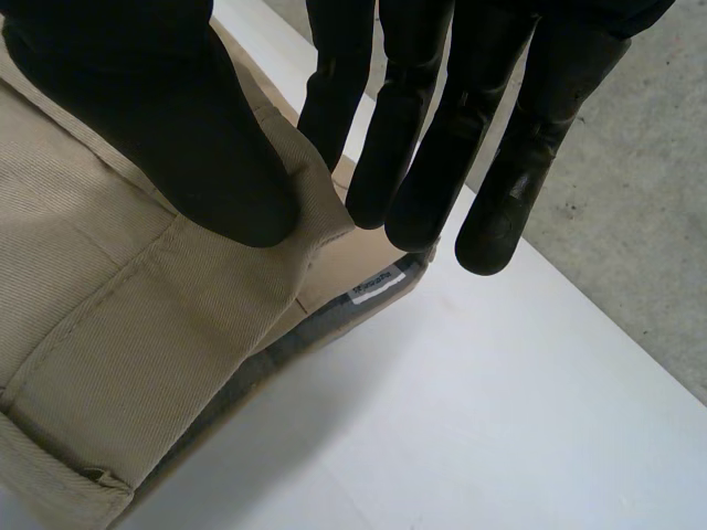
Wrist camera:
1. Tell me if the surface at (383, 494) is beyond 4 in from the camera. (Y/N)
Y
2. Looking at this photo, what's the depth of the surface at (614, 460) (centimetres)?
33 cm
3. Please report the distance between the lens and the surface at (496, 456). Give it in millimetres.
260 mm
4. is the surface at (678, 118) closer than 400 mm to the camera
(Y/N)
N
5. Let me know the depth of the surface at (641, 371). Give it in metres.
0.52 m
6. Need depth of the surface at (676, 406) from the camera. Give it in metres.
0.51 m
